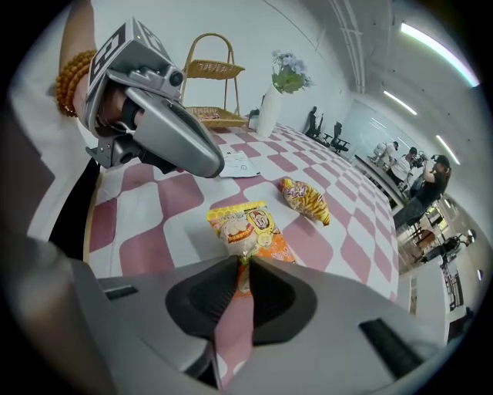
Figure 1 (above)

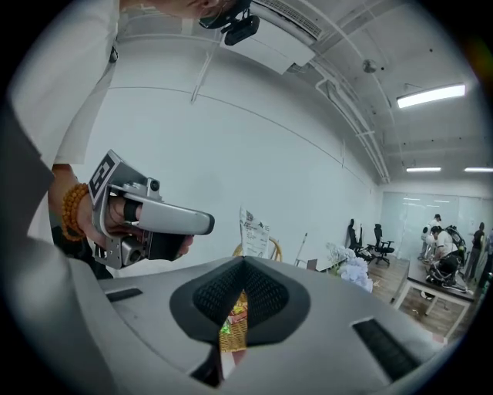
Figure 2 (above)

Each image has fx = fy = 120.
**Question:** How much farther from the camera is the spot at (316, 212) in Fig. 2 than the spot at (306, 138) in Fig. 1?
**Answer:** 672 mm.

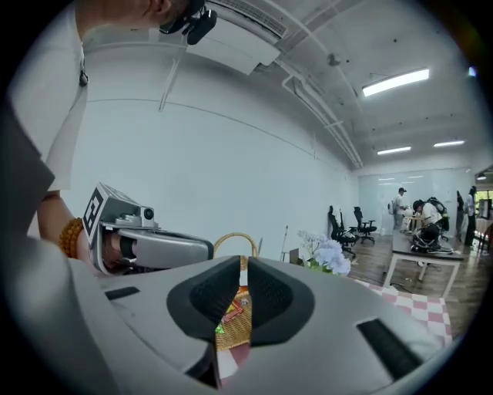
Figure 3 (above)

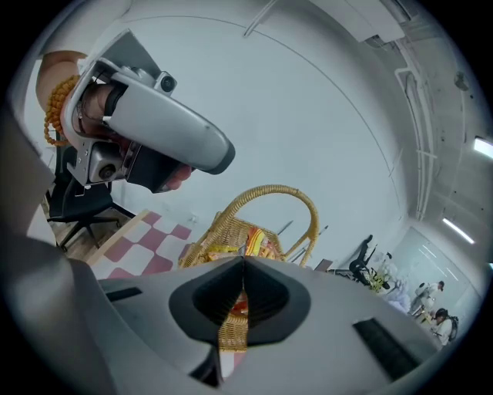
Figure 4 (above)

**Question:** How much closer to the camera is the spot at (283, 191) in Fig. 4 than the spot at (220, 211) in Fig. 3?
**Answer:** 963 mm.

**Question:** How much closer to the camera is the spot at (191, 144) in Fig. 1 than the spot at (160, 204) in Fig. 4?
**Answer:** 874 mm.

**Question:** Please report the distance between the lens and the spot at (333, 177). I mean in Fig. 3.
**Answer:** 2474 mm.

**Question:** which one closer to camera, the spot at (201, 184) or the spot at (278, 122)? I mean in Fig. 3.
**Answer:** The spot at (201, 184).

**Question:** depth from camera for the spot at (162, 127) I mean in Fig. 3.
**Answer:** 827 mm.

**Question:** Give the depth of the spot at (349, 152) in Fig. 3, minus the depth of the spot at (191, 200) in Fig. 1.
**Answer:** 2249 mm.

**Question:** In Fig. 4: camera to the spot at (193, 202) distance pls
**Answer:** 969 mm.

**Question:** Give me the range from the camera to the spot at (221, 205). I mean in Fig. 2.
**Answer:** 807 mm.

